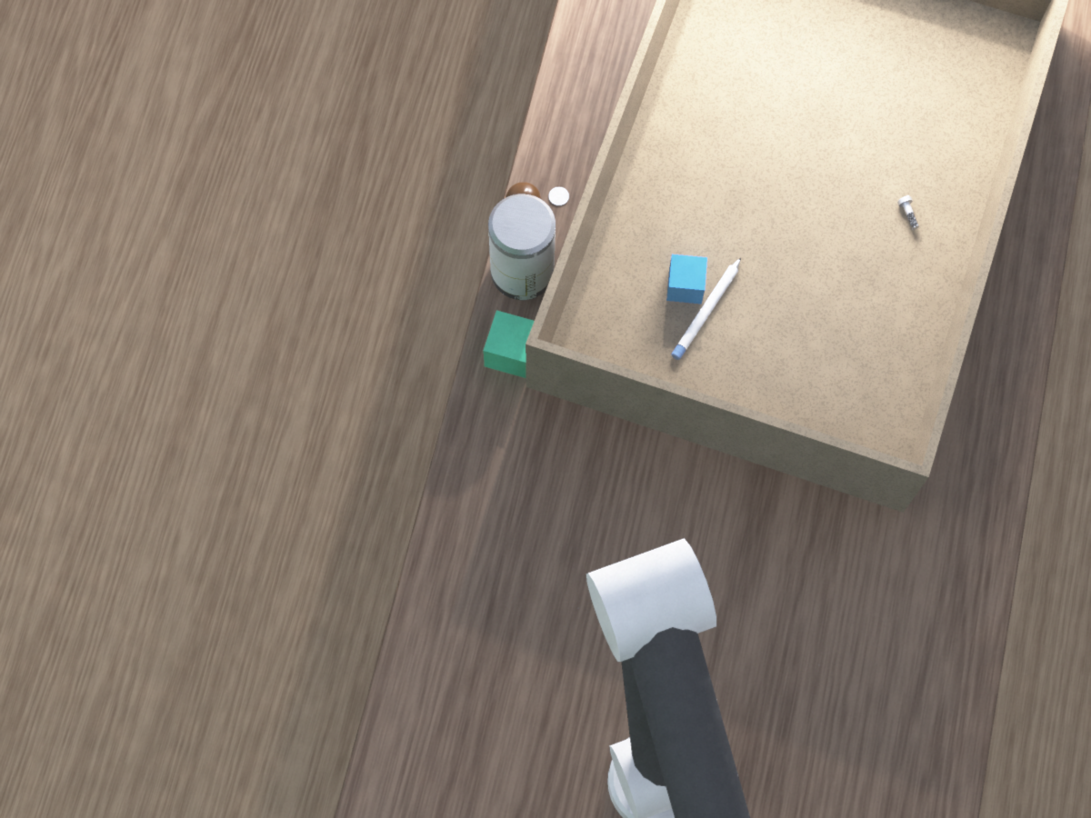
more distant of the point at [224, 722] / the coin seen at [558, 196]: The point at [224, 722].
estimated 3D distance, the block seen at [686, 279] to the pen seen at [705, 310]: 0.04 m.
the block seen at [686, 279] z-depth: 1.83 m.
